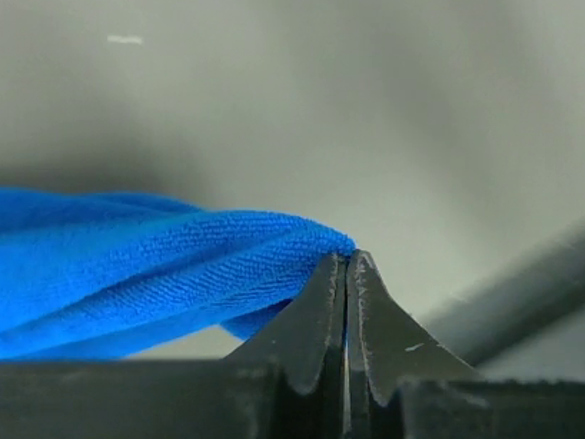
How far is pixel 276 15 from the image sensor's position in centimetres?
26.2

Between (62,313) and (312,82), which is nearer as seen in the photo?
(62,313)

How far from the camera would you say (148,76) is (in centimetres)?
26.6

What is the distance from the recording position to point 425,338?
0.091 m

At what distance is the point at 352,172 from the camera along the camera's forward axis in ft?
0.907

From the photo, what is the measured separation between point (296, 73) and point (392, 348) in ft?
0.666

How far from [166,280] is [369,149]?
13.0 centimetres

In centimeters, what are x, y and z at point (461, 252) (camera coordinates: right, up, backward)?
(8.8, -1.7, -28.5)

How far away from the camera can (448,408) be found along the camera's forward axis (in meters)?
0.032

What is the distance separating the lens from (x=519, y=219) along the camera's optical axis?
28.3 cm

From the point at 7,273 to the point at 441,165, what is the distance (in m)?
0.197

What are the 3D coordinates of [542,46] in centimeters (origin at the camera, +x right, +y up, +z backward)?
(12.6, 8.7, -26.8)

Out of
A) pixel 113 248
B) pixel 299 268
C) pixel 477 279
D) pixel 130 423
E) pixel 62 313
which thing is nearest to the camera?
pixel 130 423

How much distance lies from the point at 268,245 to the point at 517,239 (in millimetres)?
177

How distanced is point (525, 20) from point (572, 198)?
95mm

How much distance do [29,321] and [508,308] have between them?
227 millimetres

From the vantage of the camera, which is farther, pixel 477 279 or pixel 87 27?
pixel 477 279

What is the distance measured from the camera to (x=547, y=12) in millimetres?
265

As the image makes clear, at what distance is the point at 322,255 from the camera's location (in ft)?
0.471

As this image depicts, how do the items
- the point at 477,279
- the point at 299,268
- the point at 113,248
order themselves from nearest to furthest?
the point at 299,268
the point at 113,248
the point at 477,279

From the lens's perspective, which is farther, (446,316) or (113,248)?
(446,316)

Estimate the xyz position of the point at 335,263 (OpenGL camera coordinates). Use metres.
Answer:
(0.011, -0.011, -0.136)

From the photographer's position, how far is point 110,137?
0.271 meters
